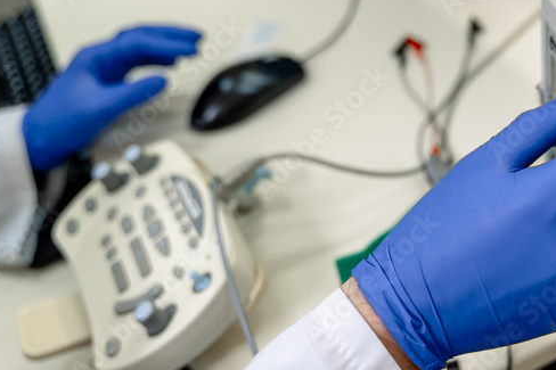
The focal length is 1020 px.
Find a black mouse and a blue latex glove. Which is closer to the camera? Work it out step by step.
Black mouse: at (244, 90), depth ≈ 75.9 cm
Blue latex glove: at (532, 232), depth ≈ 50.7 cm
Compare the depths: 50.7 < 75.9
Closer: blue latex glove
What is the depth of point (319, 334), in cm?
51.0
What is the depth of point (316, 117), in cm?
75.4
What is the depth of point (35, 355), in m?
0.605
